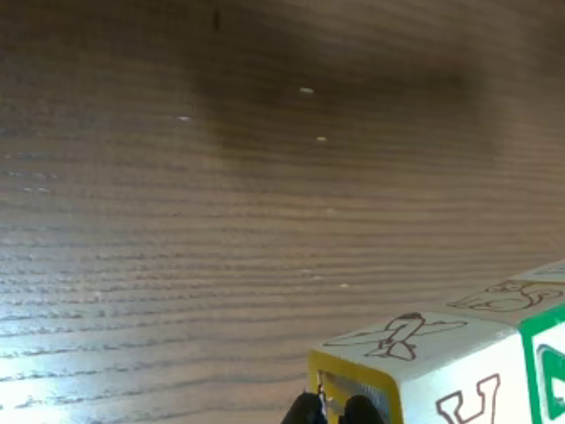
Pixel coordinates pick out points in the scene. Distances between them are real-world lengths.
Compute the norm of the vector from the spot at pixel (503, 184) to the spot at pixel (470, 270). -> 44 mm
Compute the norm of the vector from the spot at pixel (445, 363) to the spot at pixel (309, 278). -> 120 mm
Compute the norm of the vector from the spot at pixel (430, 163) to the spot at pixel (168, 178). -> 110 mm
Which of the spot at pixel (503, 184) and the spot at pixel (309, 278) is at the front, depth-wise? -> The spot at pixel (309, 278)
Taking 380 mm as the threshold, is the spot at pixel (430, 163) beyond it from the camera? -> No
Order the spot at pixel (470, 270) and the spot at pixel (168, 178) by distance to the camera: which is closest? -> The spot at pixel (168, 178)
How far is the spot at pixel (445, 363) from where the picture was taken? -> 88 mm
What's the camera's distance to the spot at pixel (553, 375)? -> 101 mm
